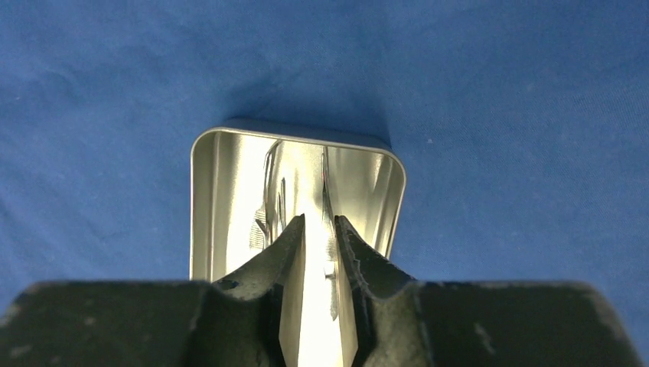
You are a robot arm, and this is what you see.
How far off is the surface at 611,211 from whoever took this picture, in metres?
about 0.158 m
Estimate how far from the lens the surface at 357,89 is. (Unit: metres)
about 0.146 m
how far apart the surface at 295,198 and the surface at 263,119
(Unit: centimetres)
about 4.0 cm
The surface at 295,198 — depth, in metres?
about 0.162 m
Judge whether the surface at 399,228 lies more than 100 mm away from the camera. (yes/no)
yes
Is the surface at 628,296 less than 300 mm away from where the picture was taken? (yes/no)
yes
